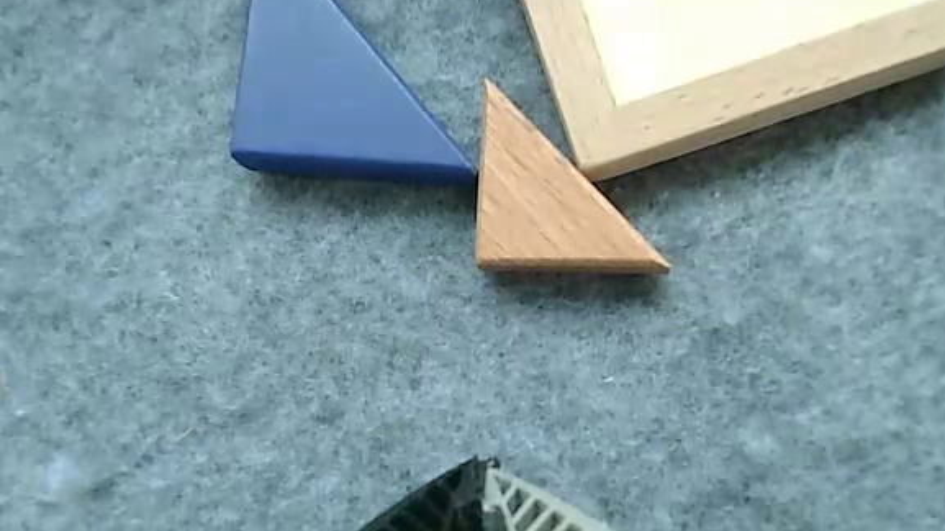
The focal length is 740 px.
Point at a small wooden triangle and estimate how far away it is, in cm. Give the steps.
Pixel: (544, 218)
Opposite edges: (482, 268), (578, 174)
Span in pixels = √((578 - 482)² + (268 - 174)²) = 134 px
Actual span ≈ 2.3 cm
Depth = focal length × actual span / span in pixels = 740 × 2.3 / 134 = 12.7 cm
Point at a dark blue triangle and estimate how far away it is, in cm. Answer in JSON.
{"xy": [325, 110], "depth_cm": 13.7}
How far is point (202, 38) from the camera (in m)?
0.152
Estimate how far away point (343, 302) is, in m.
0.143
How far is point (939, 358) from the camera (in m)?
0.127
